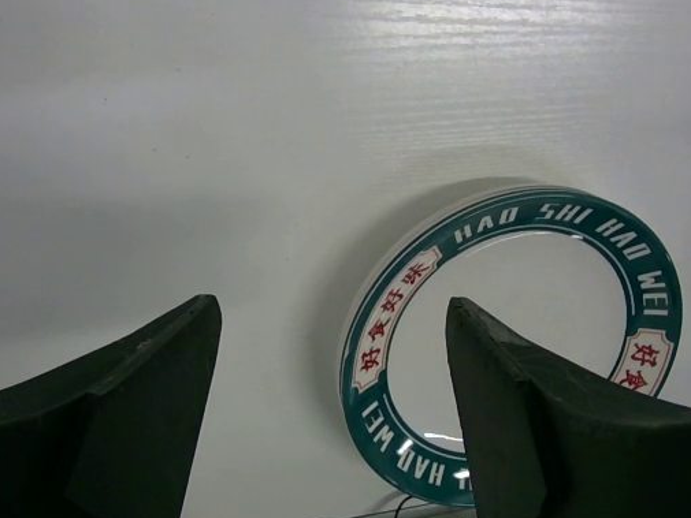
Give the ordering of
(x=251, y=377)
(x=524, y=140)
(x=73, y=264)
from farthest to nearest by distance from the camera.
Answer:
(x=251, y=377), (x=524, y=140), (x=73, y=264)

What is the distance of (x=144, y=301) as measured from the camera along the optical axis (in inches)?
10.34

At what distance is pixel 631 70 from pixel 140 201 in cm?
25.1

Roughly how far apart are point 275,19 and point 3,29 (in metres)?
0.11

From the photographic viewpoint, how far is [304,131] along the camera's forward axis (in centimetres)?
24.7

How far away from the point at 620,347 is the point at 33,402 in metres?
0.31

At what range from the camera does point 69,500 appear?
7.2cm

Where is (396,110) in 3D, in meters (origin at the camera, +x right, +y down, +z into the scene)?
(0.024, -0.071, 0.252)

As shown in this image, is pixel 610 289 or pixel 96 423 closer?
pixel 96 423

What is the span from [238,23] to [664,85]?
21.8 centimetres

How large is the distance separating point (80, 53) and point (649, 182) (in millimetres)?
293

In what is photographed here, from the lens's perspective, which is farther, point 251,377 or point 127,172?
point 251,377

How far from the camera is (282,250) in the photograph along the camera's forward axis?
26.7 cm

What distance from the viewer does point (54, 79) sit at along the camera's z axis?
8.63 inches

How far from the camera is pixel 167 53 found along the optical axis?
0.735 ft

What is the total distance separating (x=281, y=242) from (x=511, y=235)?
0.12 meters

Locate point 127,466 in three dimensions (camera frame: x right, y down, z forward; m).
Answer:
(-0.037, 0.035, 0.091)

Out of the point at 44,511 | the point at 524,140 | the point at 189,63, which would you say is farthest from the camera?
the point at 524,140

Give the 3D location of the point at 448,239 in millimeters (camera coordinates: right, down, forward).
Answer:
(48, -9, 250)

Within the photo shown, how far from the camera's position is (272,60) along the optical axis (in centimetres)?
23.3

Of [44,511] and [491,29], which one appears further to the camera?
[491,29]

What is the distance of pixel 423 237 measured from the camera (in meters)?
0.24

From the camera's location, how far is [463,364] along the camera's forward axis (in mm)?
128
